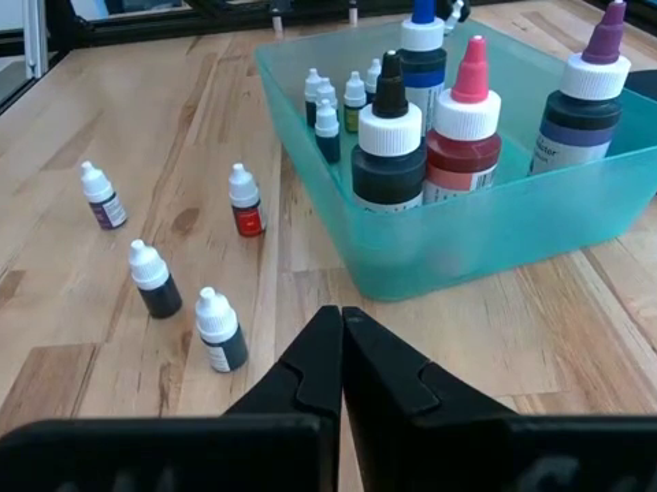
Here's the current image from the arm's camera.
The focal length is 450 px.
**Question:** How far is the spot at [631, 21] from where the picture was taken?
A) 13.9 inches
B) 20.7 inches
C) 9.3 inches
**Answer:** B

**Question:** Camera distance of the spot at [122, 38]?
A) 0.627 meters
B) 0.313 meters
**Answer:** A

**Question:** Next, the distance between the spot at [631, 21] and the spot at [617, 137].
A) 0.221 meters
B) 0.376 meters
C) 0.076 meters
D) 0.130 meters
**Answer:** B

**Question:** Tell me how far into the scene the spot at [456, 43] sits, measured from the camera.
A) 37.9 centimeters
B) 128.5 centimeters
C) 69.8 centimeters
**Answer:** A

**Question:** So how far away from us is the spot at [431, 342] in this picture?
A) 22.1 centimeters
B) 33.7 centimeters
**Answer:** A

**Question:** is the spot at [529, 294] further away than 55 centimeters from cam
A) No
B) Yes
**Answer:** A

